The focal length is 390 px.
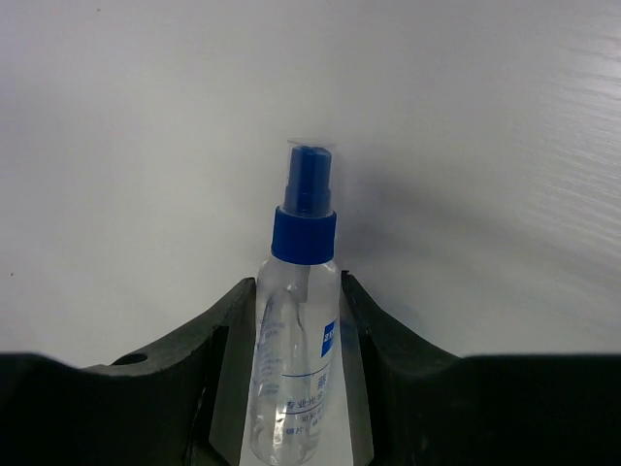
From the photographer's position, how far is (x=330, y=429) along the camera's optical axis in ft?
0.591

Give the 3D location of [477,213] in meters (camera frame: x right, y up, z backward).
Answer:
(0.058, 0.008, -0.134)

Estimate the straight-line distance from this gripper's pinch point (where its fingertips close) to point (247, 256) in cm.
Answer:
4.4

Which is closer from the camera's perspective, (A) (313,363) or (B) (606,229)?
(B) (606,229)

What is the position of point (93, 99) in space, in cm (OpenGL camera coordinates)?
(-12.2, 7.6, -21.1)

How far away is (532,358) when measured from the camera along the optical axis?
3.4 centimetres

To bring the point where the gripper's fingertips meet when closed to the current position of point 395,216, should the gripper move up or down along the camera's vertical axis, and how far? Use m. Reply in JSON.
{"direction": "up", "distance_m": 0.027}

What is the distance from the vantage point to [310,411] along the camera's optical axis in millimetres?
151

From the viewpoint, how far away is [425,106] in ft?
0.445

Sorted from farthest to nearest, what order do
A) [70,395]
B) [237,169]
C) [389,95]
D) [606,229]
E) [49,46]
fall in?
[49,46] > [237,169] > [389,95] > [606,229] > [70,395]

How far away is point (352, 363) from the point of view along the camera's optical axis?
0.102 metres

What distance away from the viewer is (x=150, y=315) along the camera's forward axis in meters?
0.223

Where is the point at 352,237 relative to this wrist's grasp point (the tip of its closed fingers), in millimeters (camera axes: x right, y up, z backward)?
(22, 19, -8)

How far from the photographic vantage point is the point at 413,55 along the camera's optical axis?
134 millimetres

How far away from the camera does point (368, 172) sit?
149 mm

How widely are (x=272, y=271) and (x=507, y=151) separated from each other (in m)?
0.090

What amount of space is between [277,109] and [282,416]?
0.408ft

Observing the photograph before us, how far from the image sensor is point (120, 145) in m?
0.208

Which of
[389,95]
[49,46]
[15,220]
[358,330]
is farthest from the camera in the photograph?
[15,220]

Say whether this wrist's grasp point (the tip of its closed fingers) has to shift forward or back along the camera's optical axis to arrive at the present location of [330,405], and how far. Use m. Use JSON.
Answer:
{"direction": "forward", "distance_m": 0.028}

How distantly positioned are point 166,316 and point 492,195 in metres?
0.178

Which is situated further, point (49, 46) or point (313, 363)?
point (49, 46)

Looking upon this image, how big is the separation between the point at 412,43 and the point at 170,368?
0.128 metres

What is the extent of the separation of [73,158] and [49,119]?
3.0 cm

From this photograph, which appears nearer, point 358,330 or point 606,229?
point 358,330

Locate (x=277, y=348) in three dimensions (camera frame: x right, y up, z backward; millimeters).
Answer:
(-13, -41, -142)

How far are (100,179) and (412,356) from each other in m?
0.212
